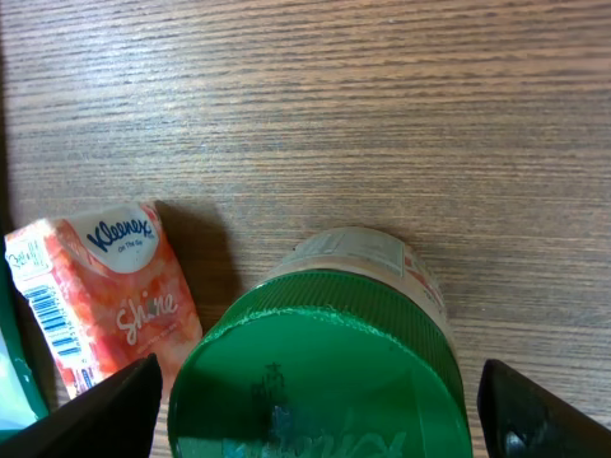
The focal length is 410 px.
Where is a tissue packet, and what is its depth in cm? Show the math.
Position in the image: (98, 277)
Endpoints: (43, 334), (183, 274)
Size in pixels = sqrt((183 - 43)^2 + (334 - 274)^2) = 152 px
Actual size: about 5.3 cm
Depth = focal length * actual size / size in pixels = 410 * 5.3 / 152 = 14.3 cm
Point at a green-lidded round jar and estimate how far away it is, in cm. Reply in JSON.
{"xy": [318, 377], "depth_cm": 8.1}
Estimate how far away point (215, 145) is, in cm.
16.6
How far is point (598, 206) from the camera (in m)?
0.141
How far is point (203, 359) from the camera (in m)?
0.085
